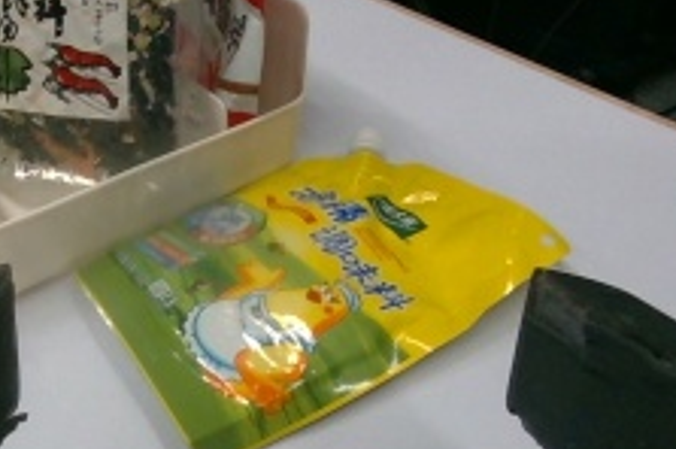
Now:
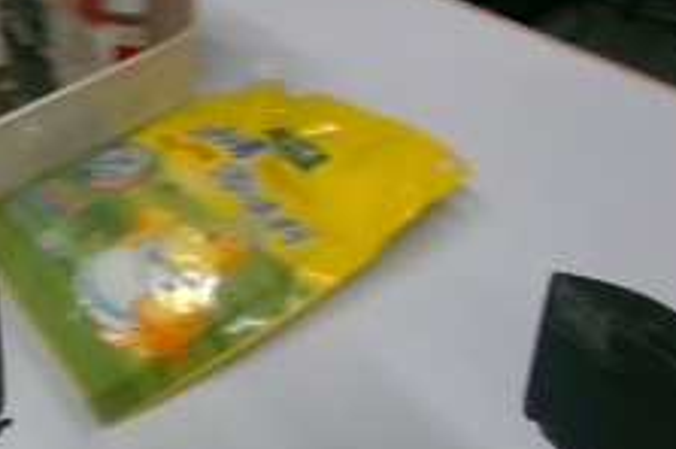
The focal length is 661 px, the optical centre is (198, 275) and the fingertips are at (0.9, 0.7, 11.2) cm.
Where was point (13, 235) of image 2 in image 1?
[128, 282]
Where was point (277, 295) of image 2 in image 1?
[374, 358]
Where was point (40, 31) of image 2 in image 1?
[168, 90]
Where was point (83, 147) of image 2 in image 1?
[193, 202]
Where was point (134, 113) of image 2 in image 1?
[242, 174]
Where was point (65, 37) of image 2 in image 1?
[188, 98]
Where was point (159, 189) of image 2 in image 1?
[264, 248]
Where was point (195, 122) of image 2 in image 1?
[300, 185]
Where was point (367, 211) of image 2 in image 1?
[464, 282]
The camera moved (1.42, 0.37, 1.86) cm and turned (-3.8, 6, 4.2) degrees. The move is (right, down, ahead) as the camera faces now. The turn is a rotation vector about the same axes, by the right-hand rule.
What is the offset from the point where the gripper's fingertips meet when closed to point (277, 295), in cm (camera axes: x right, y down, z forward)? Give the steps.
Same point in image 1: (374, 358)
Lens distortion: small
Without the rotation = (374, 358) rotated by (3.8, -6, -4.2) degrees = (305, 302)
Parallax in x = 305 - 277 = 28 px
Pixels from centre = 305 - 198 = 107 px
Depth = (focal length × move right - pixels from centre × move ahead) / parallax = (661 × 1.42 - 107 × 1.86) / 28 = (938.62 - 199.02) / 28 = 739.6 / 28 = 26.4 cm
Right of the camera = (x - centre x) × depth / focal length = (277 - 198) × 26.4 / 661 = 3.2 cm
Down from the camera = (y - centre y) × depth / focal length = (295 - 275) × 26.4 / 661 = 0.8 cm
Offset = (right, down, depth) - fingertips = (3.2, 0.8, 26.4) - (0.9, 0.7, 11.2) = (2.3, 0.1, 15.2) cm
Between the fingers? no
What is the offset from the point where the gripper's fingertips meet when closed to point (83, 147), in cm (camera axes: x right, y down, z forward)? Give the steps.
Same point in image 1: (193, 202)
Lens distortion: small
Without the rotation = (193, 202) rotated by (3.8, -6, -4.2) degrees = (116, 160)
Parallax in x = 116 - 83 = 33 px
Pixels from centre = 116 - 198 = -82 px
Depth = (focal length × move right - pixels from centre × move ahead) / parallax = (661 × 1.42 - (-82) × 1.86) / 33 = (938.62 - (-152.52)) / 33 = 1091.14 / 33 = 33.1 cm
Right of the camera = (x - centre x) × depth / focal length = (83 - 198) × 33.1 / 661 = -5.8 cm
Down from the camera = (y - centre y) × depth / focal length = (147 - 275) × 33.1 / 661 = -6.4 cm
Offset = (right, down, depth) - fingertips = (-5.8, -6.4, 33.1) - (0.9, 0.7, 11.2) = (-6.7, -7.1, 21.9) cm
Between the fingers? no
